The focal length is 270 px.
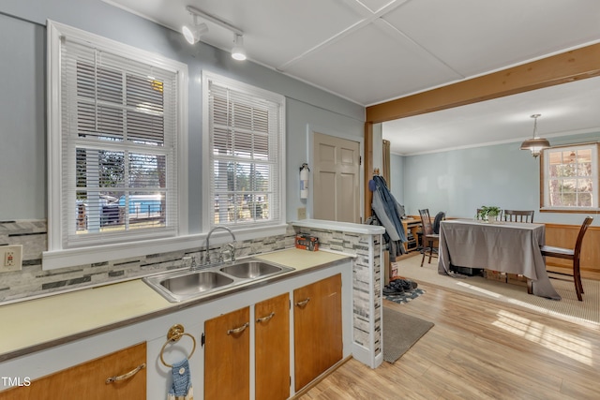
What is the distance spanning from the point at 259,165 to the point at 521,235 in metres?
3.74

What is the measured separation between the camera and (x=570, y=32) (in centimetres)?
190

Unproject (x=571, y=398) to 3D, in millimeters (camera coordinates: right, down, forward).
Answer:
(1837, 1345, 1817)

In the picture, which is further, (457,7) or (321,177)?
(321,177)

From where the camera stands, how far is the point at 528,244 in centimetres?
360

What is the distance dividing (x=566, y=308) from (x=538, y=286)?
0.40 meters

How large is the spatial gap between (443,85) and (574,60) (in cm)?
97

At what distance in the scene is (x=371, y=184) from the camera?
3.27m

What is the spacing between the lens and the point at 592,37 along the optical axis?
197 centimetres

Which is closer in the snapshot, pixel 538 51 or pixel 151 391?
pixel 151 391

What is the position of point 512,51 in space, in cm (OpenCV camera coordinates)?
(172, -120, 217)

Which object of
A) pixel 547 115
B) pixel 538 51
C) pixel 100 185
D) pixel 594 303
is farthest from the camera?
pixel 547 115

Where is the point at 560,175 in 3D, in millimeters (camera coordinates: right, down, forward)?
(4945, -463, 5105)

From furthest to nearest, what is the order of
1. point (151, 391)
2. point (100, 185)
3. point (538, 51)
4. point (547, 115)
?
point (547, 115)
point (538, 51)
point (100, 185)
point (151, 391)

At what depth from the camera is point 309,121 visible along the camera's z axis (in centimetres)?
279

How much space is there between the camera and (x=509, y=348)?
2.41 m

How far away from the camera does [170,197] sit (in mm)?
1894

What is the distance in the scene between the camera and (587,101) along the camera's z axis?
11.0 feet

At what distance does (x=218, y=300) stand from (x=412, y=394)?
1519mm

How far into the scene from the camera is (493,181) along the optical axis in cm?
579

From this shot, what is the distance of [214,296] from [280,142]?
1.55m

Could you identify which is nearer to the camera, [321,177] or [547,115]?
[321,177]

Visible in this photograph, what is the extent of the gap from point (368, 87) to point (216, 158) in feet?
6.04
